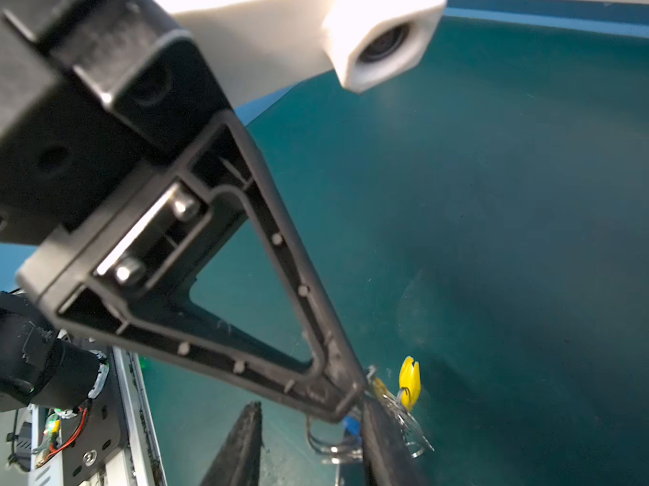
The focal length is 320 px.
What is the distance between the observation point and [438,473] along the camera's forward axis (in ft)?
0.806

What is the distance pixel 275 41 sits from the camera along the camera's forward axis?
0.088 m

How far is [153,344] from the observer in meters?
0.075

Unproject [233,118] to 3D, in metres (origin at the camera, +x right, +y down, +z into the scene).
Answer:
(-0.022, -0.028, 0.076)

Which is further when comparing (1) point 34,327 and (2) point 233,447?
(1) point 34,327

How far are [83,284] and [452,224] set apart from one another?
345mm

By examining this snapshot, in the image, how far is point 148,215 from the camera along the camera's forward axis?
72mm

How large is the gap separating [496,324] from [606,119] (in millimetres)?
263

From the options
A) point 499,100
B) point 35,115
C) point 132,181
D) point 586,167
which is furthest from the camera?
point 499,100

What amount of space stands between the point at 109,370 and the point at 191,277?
1.310 feet

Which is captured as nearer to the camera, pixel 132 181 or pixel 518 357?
pixel 132 181

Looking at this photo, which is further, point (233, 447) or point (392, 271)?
point (392, 271)

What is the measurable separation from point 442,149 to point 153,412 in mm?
448

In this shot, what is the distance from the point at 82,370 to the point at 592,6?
75.9cm

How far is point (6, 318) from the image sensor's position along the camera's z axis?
0.287 metres

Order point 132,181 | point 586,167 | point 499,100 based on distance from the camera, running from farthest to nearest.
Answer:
point 499,100 > point 586,167 > point 132,181

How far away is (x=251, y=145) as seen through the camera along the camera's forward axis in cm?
7.6

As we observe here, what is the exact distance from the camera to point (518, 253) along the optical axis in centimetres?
31.5

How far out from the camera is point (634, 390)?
0.781 feet

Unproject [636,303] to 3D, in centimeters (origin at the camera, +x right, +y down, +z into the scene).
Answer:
(24.3, 4.4, 26.5)

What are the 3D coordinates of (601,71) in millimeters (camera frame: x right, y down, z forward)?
(338, -197, 404)

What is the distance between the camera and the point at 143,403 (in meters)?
0.356

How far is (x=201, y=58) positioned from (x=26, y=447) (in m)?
0.502
